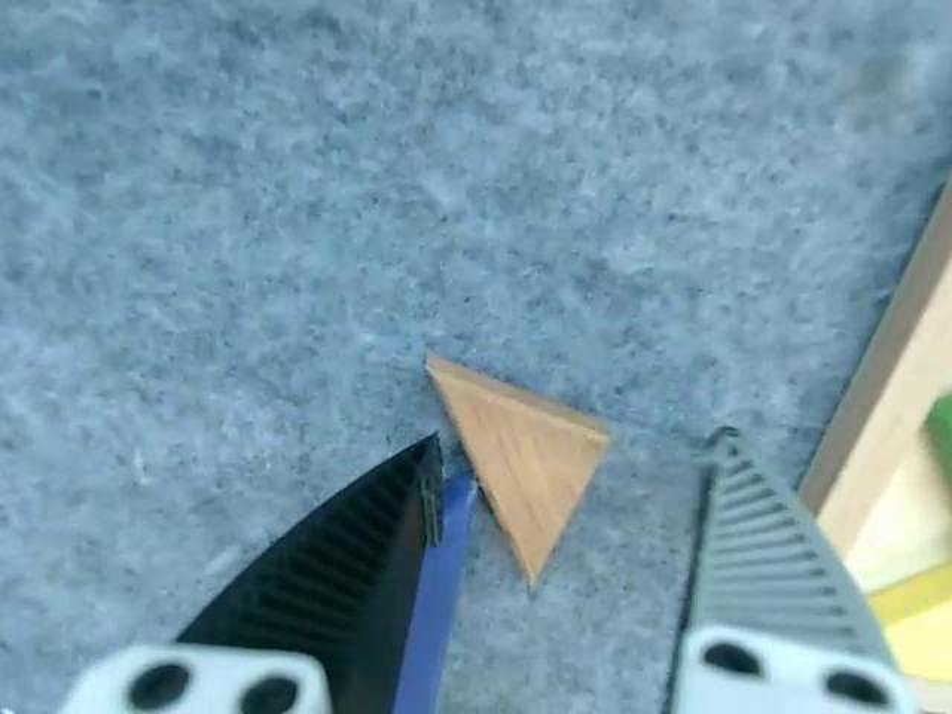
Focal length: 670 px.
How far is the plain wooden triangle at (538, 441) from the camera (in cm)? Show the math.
Actual span ≈ 2.3 cm
Opposite edges: (475, 471), (594, 416)
Span in the image = √((594 − 475)² + (471 − 416)²) = 131 px
Depth = focal length × actual span / span in the image = 670 × 2.3 / 131 = 11.8 cm
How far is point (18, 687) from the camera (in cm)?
14.8
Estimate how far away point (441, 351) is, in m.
0.117
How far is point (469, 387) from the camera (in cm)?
11.1
